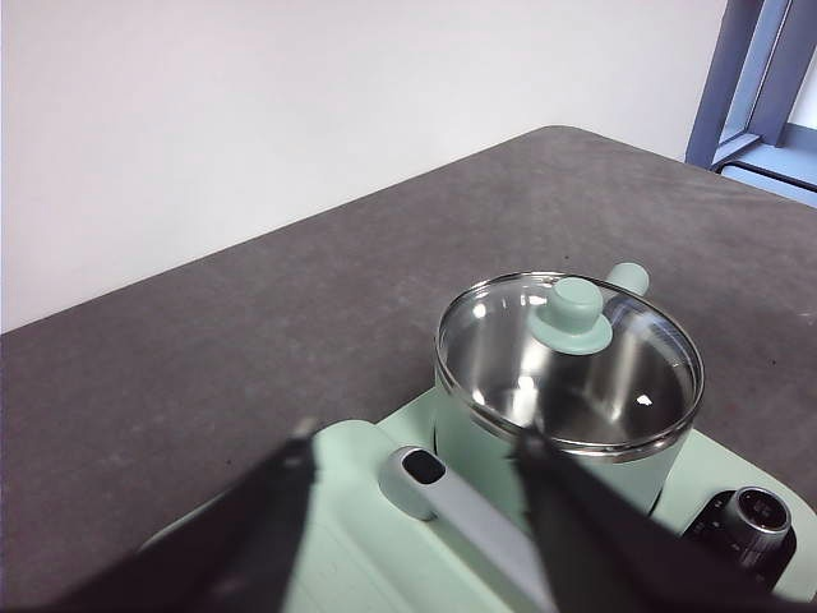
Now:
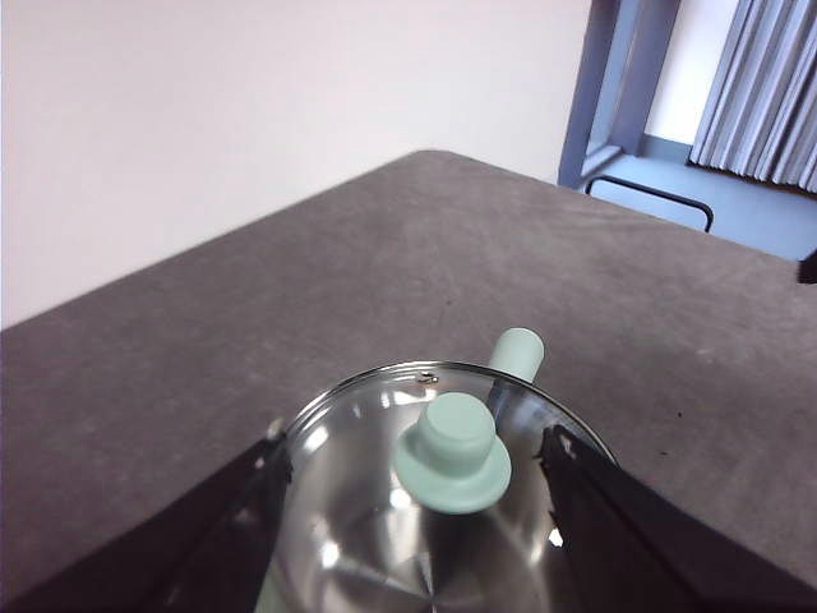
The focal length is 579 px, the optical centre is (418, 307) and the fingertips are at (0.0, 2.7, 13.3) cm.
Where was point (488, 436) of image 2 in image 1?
[598, 306]
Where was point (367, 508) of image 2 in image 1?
[502, 382]
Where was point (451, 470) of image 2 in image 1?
[569, 327]
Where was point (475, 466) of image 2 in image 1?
[586, 327]
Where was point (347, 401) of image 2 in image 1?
[498, 292]
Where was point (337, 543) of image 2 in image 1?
[483, 396]
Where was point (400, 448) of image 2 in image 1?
[533, 317]
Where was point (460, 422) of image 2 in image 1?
[578, 293]
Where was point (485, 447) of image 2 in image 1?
[595, 313]
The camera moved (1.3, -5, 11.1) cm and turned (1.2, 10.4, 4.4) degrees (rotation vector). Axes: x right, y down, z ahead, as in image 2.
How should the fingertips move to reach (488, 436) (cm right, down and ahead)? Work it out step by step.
Match in image 1: (598, 306)
Lens distortion: small
With the camera's turn undone = (598, 306) rotated by (-1.2, -10.4, -4.4) degrees = (488, 309)
Shift in y = 309 - 436 = -127 px
Pixels from centre = 309 - 307 = 2 px
Depth = (focal length × move down - pixels from centre × move ahead) / shift = (579 × (-5) - 2 × 11.1) / (-127) = (-2895 - 22.2) / (-127) = -2917.2 / (-127) = 23.0 cm
Right of the camera = (x - centre x) × depth / focal length = (488 - 418) × 23.0 / 579 = 2.8 cm
Down from the camera = (y - centre y) × depth / focal length = (436 - 307) × 23.0 / 579 = 5.1 cm
From the fingertips = (right, down, depth) - fingertips = (2.8, 5.1, 23.0) - (0.0, 2.7, 13.3) = (2.8, 2.4, 9.7) cm
Would the fingertips close on that exact spot? no
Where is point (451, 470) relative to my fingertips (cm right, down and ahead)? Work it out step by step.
Match in image 1: (569, 327)
Lens distortion: small
With the camera's turn undone = (569, 327) rotated by (-1.2, -10.4, -4.4) degrees = (462, 331)
Shift in y = 331 - 470 = -139 px
Pixels from centre = 331 - 307 = 24 px
Depth = (focal length × move down - pixels from centre × move ahead) / shift = (579 × (-5) - 24 × 11.1) / (-139) = (-2895 - 266.4) / (-139) = -3161.4 / (-139) = 22.7 cm
Right of the camera = (x - centre x) × depth / focal length = (451 - 418) × 22.7 / 579 = 1.3 cm
Down from the camera = (y - centre y) × depth / focal length = (470 - 307) × 22.7 / 579 = 6.4 cm
From the fingertips = (right, down, depth) - fingertips = (1.3, 6.4, 22.7) - (0.0, 2.7, 13.3) = (1.3, 3.7, 9.4) cm
Would the fingertips close on that exact spot? no
